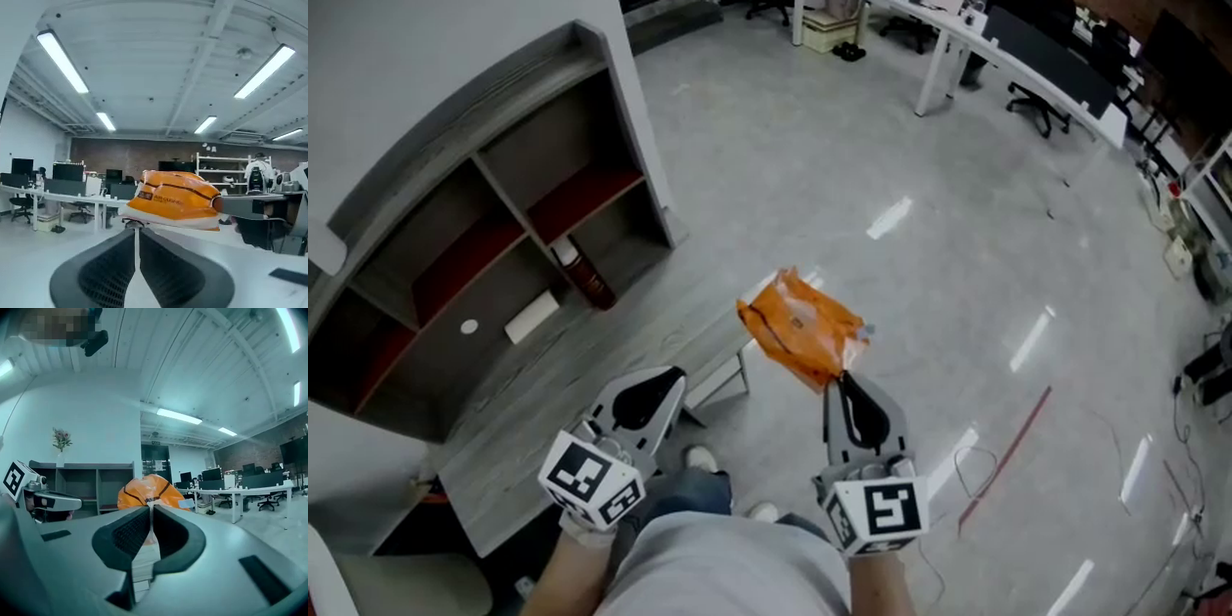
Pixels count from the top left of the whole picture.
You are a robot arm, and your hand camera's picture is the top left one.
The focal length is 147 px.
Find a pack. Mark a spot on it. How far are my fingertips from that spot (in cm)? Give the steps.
Where the fingertips would meet: at (148, 221), depth: about 11.0 cm
Pack: at (172, 199), depth: about 19.5 cm
Ahead = object depth - fingertip depth = 19.5 - 11.0 = 8.5 cm
Right of the fingertips: about 4.0 cm
Down from the fingertips: about 1.0 cm
Straight-line distance = sqrt(ahead^2 + right^2 + down^2) = sqrt(8.5^2 + 4.0^2 + 1.0^2) = 9.4 cm
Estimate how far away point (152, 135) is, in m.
4.952
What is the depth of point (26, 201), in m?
2.790
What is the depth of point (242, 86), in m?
1.858
